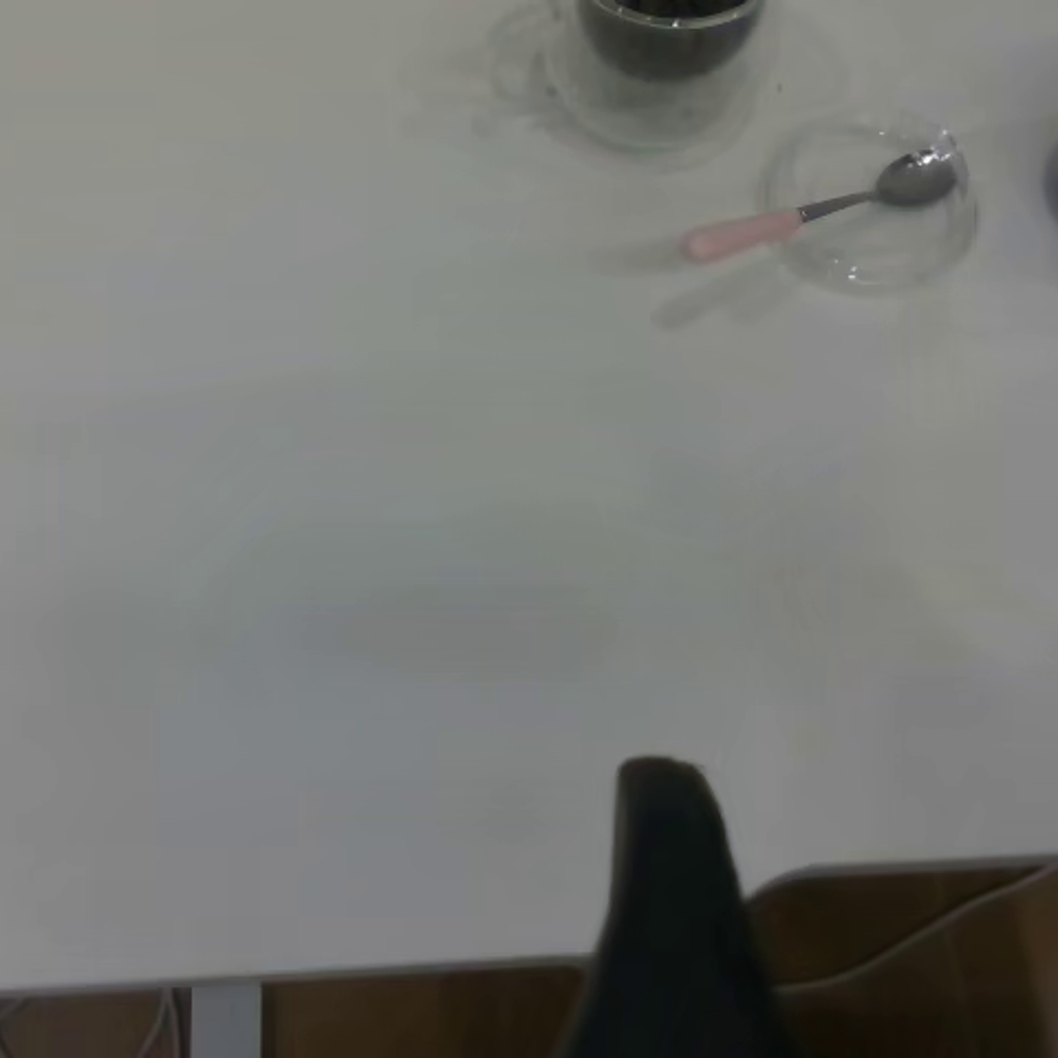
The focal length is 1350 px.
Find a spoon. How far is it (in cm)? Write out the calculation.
Pixel: (915, 177)
Edges: (685, 256), (953, 167)
Apparent span = √((953 - 685)² + (256 - 167)²) = 282 px
Physical span ≈ 12.0 cm
Distance = focal length · physical span / apparent span = 1350 · 12.0 / 282 = 57.4 cm
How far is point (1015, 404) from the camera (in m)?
0.53
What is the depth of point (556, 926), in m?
0.46
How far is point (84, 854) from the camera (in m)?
0.47
